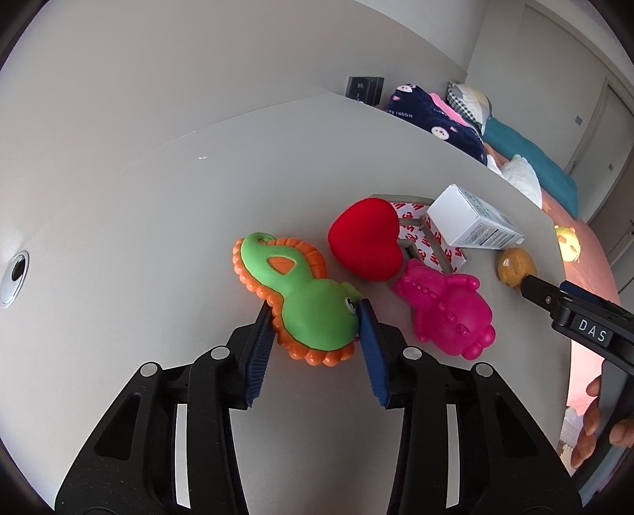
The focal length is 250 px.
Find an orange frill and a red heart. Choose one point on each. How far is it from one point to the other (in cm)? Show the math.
Orange frill: at (316, 357), depth ≈ 9.6 cm
Red heart: at (366, 240), depth ≈ 13.1 cm
Offset in the image plane ≈ 5.7 cm
Depth offset = 13.1 - 9.6 = 3.5 cm
Straight-line distance = √(offset in the image plane² + depth offset²) = √(5.7² + 3.5²) = 6.7 cm
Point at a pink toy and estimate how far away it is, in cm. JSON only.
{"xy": [447, 309], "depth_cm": 10.7}
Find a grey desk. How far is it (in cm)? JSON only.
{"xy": [138, 238], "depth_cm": 14.2}
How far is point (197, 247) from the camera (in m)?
0.147
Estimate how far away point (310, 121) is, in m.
0.301
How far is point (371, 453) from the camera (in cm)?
8.8
